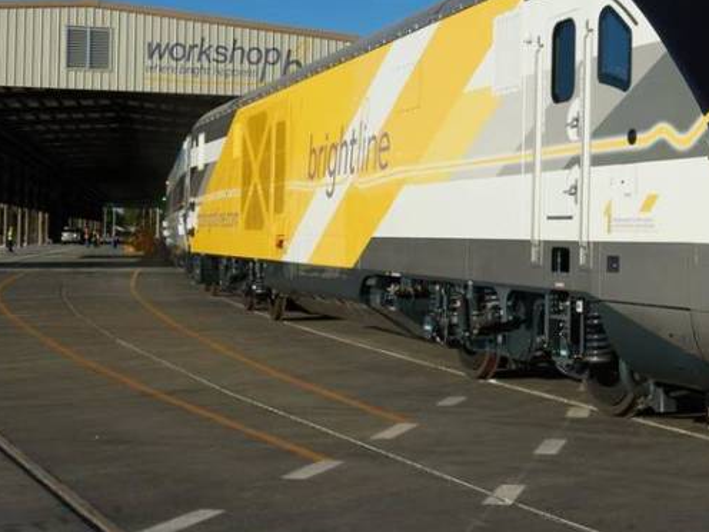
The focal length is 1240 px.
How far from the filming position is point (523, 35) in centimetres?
1014

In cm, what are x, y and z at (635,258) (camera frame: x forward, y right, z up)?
(847, 195, 5)

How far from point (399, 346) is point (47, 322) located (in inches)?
270

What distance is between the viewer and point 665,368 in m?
8.50

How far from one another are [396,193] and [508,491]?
5690mm

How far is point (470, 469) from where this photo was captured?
852 cm

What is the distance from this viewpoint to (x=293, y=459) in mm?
8965

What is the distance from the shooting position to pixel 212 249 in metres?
24.3

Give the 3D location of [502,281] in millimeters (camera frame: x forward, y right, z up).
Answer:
(10466, 1255, -129)

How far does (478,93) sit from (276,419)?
338cm

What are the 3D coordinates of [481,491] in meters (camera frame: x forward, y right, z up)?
(7.82, 0.80, -1.42)

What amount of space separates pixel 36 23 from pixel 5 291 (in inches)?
499

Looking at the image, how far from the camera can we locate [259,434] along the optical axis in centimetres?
1004

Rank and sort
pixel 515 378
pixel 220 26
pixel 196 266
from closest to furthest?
pixel 515 378, pixel 196 266, pixel 220 26

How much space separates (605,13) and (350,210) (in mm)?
6123

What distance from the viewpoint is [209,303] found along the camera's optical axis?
25.4 metres

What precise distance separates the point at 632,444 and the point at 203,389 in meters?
4.95

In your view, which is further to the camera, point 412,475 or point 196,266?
point 196,266

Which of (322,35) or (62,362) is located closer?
(62,362)

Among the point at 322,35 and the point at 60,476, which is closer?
the point at 60,476

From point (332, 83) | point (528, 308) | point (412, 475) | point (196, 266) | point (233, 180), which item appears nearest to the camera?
point (412, 475)

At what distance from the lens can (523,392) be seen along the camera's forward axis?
12.2 m

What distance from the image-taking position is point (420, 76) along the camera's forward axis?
41.4 feet
